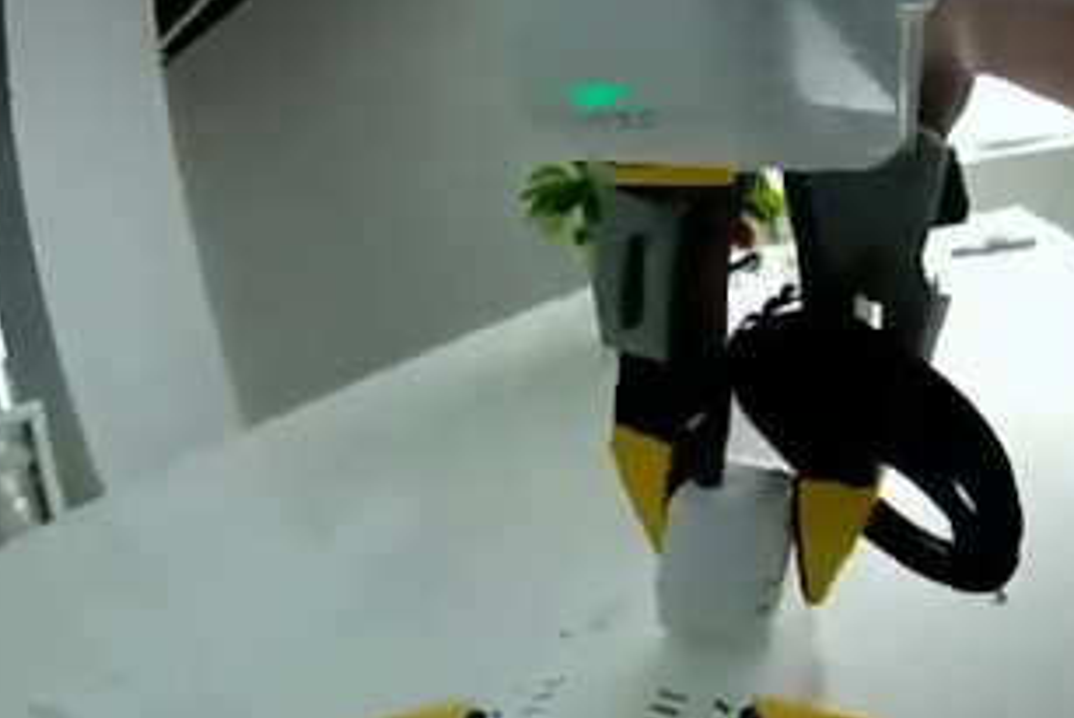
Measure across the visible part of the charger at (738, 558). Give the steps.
Actual size ≈ 3.7 cm
Opposite edges: (665, 543), (785, 568)
Size in the image = √((785 - 665)² + (568 - 543)²) = 123 px
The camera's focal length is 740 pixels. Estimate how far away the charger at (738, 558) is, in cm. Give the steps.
Distance = focal length · actual size / size in the image = 740 · 3.7 / 123 = 22.3 cm
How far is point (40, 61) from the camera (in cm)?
203.1
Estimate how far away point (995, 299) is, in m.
0.690
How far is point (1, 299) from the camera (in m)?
2.230
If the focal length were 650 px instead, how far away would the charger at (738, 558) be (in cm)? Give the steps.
Distance = focal length · actual size / size in the image = 650 · 3.7 / 123 = 19.6 cm
